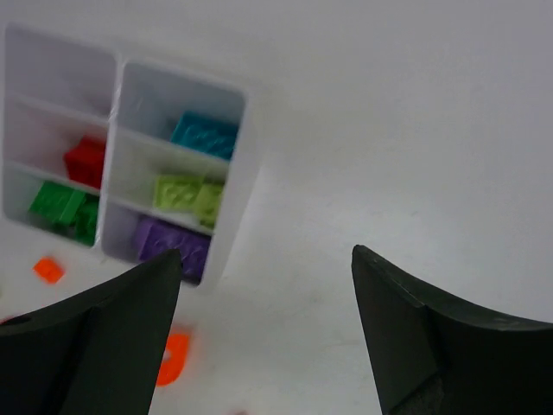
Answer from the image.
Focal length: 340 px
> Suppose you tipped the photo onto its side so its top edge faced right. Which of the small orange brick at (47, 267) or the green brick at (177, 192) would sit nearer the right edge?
the green brick
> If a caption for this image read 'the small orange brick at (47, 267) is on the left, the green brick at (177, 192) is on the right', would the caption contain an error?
no
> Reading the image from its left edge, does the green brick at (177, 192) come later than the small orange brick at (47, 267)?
yes
